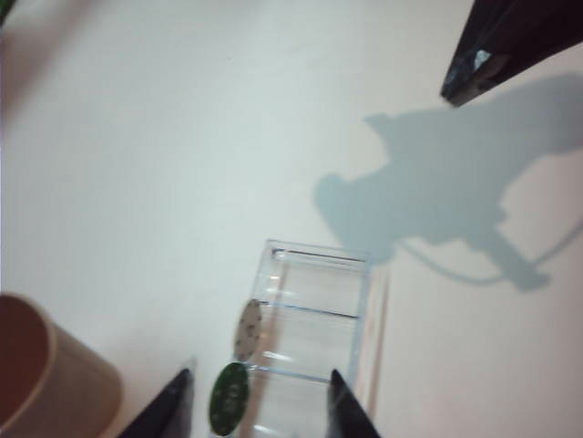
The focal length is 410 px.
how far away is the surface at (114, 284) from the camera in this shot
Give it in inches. 12.2 in
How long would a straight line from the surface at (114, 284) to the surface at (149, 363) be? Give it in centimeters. 7.1 cm
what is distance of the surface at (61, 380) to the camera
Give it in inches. 7.7 in
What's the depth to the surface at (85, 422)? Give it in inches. 9.0 in
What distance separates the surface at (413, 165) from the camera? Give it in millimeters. 337 mm
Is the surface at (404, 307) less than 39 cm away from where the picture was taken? Yes
